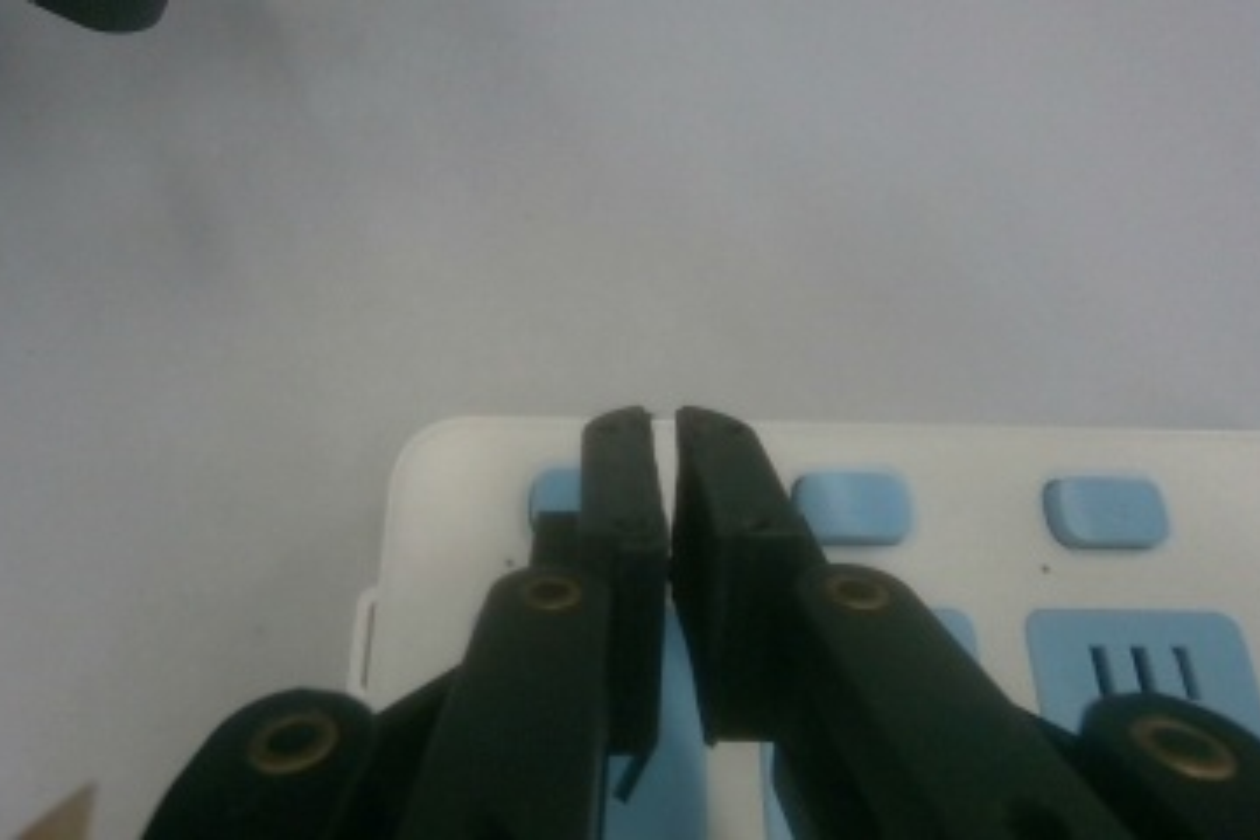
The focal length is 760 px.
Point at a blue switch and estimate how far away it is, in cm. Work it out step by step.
Pixel: (855, 505)
Endpoints: (852, 470), (852, 544)
Apparent size = 544 - 470 = 74 px
Actual size ≈ 1.2 cm
Distance = focal length · actual size / apparent size = 760 · 1.2 / 74 = 12.3 cm
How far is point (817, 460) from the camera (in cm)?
12.5
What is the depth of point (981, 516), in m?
0.12
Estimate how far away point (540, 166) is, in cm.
18.2
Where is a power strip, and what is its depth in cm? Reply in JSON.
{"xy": [974, 561], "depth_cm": 12.0}
